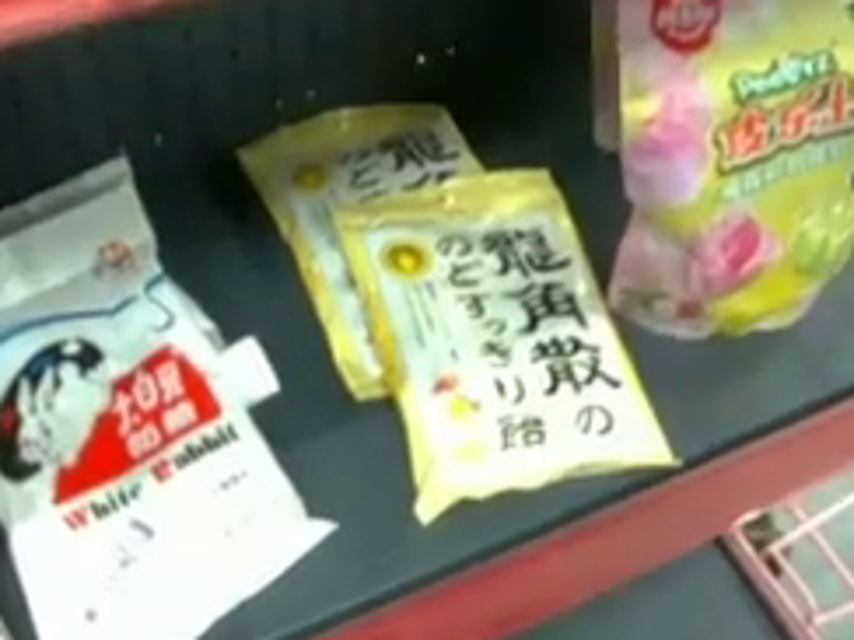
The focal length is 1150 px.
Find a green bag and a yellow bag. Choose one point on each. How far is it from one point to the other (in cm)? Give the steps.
Green bag: pixel (729, 78), depth ≈ 53.3 cm
Yellow bag: pixel (512, 330), depth ≈ 59.0 cm
Gap across the image ≈ 15.5 cm
Depth gap = 59.0 - 53.3 = 5.7 cm
Straight-line distance = sqrt(gap across the image^2 + depth gap^2) = sqrt(15.5^2 + 5.7^2) = 16.5 cm
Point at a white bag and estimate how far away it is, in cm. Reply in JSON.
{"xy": [110, 442], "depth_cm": 52.4}
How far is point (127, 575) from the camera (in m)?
0.501
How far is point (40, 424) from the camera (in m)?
0.522
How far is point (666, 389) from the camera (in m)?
0.599
